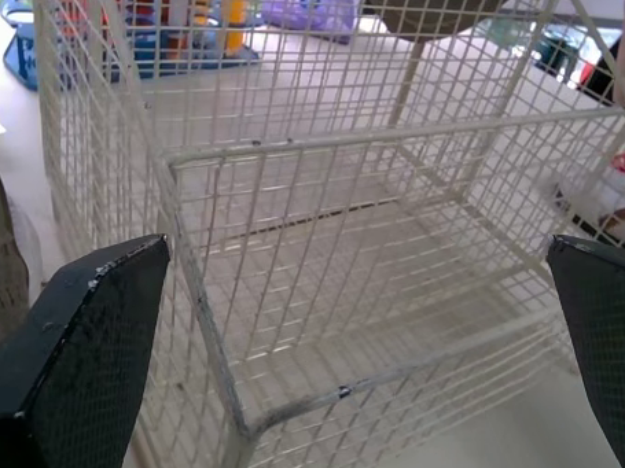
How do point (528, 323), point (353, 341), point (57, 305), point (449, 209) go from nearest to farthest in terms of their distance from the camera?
1. point (57, 305)
2. point (528, 323)
3. point (353, 341)
4. point (449, 209)

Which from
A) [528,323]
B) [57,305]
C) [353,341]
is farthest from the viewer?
[353,341]

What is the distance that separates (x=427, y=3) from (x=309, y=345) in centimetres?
19.0

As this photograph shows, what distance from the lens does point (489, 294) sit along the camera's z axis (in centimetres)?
33.3

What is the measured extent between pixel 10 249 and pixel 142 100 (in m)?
0.101

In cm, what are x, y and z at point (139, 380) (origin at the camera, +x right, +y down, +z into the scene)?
(-2.7, 2.3, 8.5)

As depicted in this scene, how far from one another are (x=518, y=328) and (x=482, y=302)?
5.47 inches

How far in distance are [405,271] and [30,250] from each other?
0.672ft

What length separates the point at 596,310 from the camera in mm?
84

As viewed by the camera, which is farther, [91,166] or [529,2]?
[529,2]

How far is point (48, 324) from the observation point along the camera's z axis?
6.4 centimetres

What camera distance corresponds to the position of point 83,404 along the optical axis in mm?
66

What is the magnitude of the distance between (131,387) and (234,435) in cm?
4.2

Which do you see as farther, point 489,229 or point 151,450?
point 489,229

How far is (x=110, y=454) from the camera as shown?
0.245ft

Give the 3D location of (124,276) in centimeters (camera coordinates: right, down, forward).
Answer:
(-2.7, 0.6, 7.8)

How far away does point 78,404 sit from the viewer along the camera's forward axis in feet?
0.212

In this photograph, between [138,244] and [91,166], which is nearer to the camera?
[138,244]

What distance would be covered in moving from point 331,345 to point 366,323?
0.026 meters

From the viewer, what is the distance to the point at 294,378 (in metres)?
0.254

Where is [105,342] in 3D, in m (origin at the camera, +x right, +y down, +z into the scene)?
(-0.027, 0.014, 0.072)

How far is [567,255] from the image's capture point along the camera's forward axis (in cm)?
9.4

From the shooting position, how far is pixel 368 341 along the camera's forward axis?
28.2cm
